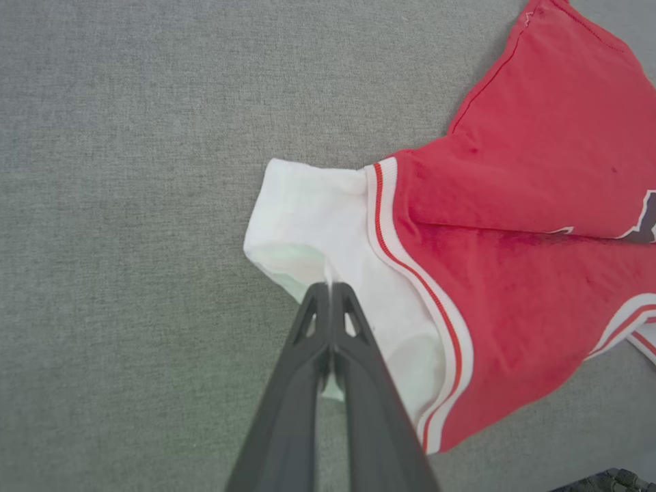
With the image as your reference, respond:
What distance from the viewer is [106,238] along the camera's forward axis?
0.496 feet

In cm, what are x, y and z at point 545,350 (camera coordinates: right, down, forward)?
(10.7, 5.2, 16.3)

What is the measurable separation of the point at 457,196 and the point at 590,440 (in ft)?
0.560

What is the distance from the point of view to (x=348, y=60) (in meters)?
0.200

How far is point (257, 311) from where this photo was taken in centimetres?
15.7

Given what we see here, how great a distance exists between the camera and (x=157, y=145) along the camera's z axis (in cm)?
16.5

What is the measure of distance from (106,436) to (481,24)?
1.079ft

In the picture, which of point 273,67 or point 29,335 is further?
point 273,67

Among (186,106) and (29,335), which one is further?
(186,106)

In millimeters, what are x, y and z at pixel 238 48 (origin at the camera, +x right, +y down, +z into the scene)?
(-52, -114, 190)

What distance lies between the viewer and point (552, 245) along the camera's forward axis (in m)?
0.188

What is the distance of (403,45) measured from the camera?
21.2 centimetres

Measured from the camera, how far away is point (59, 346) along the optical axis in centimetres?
14.0

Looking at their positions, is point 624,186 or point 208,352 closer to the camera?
point 208,352

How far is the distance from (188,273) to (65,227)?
2.25 inches

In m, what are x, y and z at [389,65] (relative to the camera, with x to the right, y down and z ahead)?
(0.038, -0.113, 0.205)

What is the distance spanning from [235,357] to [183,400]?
27mm

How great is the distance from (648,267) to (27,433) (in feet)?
1.086

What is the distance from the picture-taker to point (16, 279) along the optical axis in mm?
141

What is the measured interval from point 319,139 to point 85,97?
4.71 inches

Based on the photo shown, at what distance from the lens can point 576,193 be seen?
0.631ft
